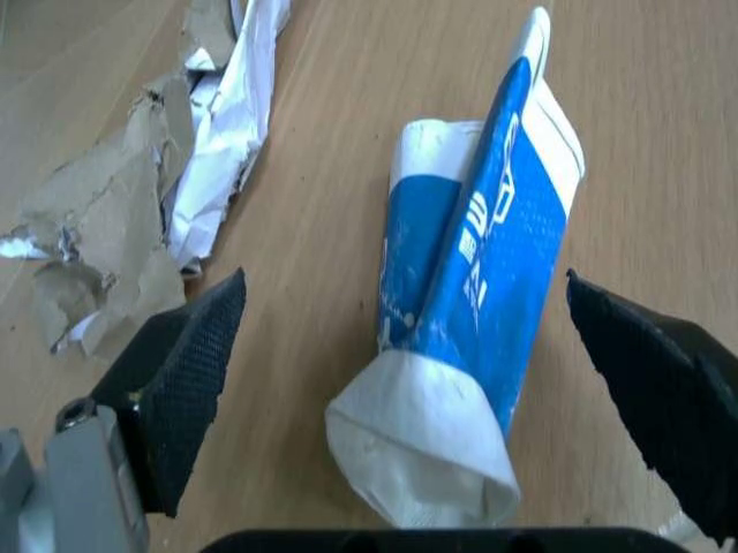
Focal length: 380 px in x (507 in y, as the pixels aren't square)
Input: Tell me how far into the scene point x=702, y=80 sits, measured from the camera.
(A) 55.0cm (B) 99.0cm (C) 30.6cm (D) 17.0cm
Output: (D) 17.0cm
Input: Depth of point x=430, y=166 from the viewer?
(A) 3.3cm (B) 7.0cm (C) 31.4cm (D) 14.8cm
Output: (D) 14.8cm
Input: How far are the blue-and-white wrapper @ x=467, y=334 and point x=430, y=166 from each other?
(A) 6.2cm (B) 2.9cm
Output: (A) 6.2cm
Input: For this image, determine the depth of the blue-and-white wrapper @ x=467, y=334.
(A) 5.1cm (B) 7.4cm (C) 10.6cm
Output: (C) 10.6cm
Input: What's the depth of point x=361, y=205 in this frame?
(A) 12.8cm (B) 19.2cm
Output: (B) 19.2cm
Input: What's the range from the camera to point x=590, y=243?
(A) 6.8cm (B) 4.5cm (C) 10.4cm (D) 15.8cm
Output: (D) 15.8cm
Input: distance from camera to point x=488, y=446?
(A) 13.7cm (B) 9.3cm
Output: (B) 9.3cm
Input: How far off is point x=522, y=143 from whoever took this picture?
(A) 20.1cm (B) 13.2cm
Output: (B) 13.2cm
